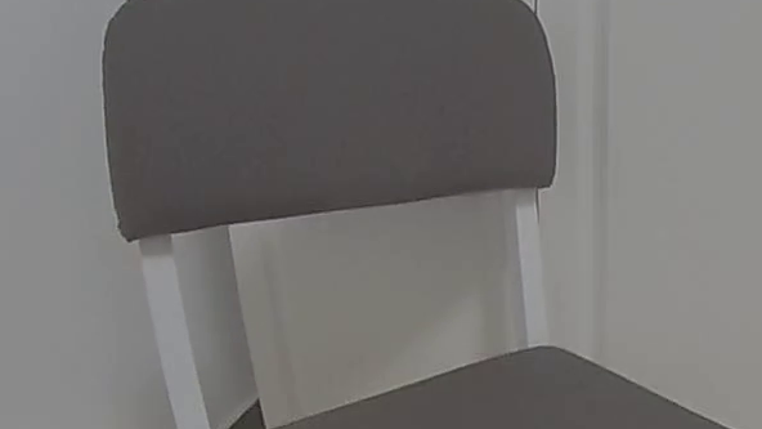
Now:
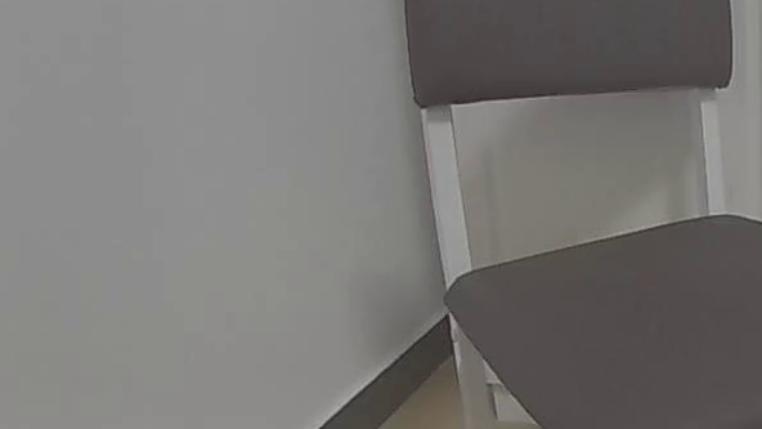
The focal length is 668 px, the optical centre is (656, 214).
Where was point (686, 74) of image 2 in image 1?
[495, 176]
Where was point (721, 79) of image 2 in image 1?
[542, 177]
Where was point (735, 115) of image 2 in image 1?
[561, 218]
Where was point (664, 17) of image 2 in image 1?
[467, 108]
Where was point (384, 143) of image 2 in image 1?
hidden
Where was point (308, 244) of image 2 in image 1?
[63, 353]
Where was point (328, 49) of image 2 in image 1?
[86, 111]
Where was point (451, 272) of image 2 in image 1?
out of view
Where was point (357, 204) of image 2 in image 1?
[126, 296]
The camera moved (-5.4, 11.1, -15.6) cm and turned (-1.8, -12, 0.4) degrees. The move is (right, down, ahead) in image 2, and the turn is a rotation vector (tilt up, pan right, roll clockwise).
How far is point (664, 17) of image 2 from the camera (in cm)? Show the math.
Match in image 1: (467, 108)
Lens distortion: small
With the camera's turn undone = (467, 108) rotated by (1.8, 12, -0.4) degrees = (610, 91)
Shift in y = 91 - 17 = 74 px
Pixels from centre = 91 - 214 = -123 px
Depth = (focal length × move down - pixels from centre × move ahead) / shift = (668 × 11.1 - (-123) × (-15.6)) / 74 = (7414.8 - 1918.8) / 74 = 5496 / 74 = 74.3 cm
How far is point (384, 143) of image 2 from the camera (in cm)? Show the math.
Match in image 1: hidden, so can't triangulate
Depth ≈ 114.5 cm
